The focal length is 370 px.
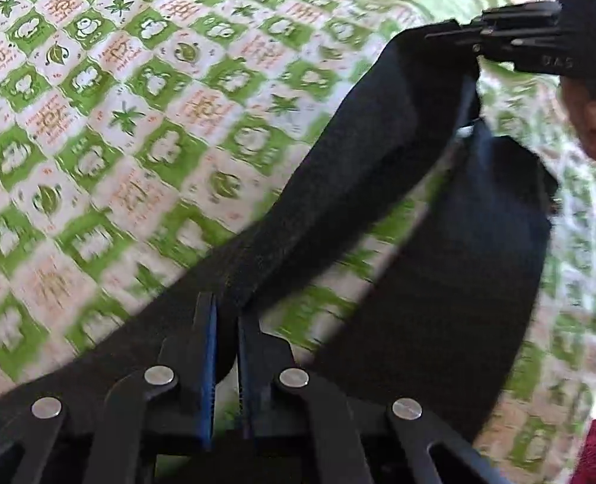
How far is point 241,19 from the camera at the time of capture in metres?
0.294

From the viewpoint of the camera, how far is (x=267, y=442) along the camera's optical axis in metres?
0.067

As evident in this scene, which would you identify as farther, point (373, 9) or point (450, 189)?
point (373, 9)

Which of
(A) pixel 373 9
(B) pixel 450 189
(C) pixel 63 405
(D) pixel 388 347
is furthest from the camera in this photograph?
(A) pixel 373 9

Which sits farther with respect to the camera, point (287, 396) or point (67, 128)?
point (67, 128)

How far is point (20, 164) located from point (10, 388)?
0.519 ft

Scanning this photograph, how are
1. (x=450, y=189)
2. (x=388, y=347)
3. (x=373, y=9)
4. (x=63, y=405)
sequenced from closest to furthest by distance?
1. (x=63, y=405)
2. (x=388, y=347)
3. (x=450, y=189)
4. (x=373, y=9)

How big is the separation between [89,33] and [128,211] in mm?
182

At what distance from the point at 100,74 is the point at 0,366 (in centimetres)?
23.3

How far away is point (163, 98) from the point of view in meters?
0.251

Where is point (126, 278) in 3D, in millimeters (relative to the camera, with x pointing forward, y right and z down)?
(201, -101, 23)

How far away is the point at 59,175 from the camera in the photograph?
213 mm

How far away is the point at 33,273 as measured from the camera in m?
0.184

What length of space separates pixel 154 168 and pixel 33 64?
0.157 metres

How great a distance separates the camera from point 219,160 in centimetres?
24.2

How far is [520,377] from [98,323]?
0.913 feet

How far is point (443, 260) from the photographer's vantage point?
0.225 metres

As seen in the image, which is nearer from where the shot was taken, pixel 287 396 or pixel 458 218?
pixel 287 396

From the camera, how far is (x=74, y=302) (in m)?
0.186

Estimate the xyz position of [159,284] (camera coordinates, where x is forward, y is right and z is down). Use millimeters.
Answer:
(204, -81, 26)

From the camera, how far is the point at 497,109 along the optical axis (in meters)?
0.328

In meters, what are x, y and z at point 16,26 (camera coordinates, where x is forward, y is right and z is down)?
(0.218, -0.250, -0.199)

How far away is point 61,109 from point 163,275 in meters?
0.158
